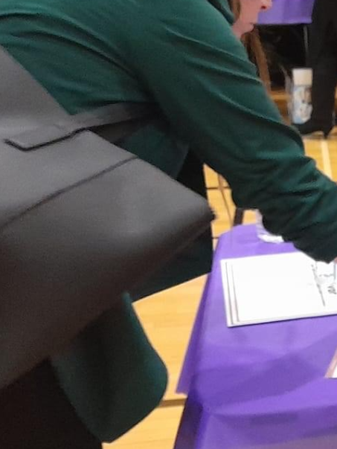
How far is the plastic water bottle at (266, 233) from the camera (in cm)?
163.0
